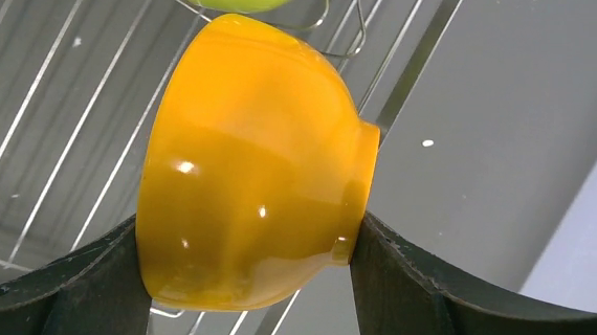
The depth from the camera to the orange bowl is 4 inches.
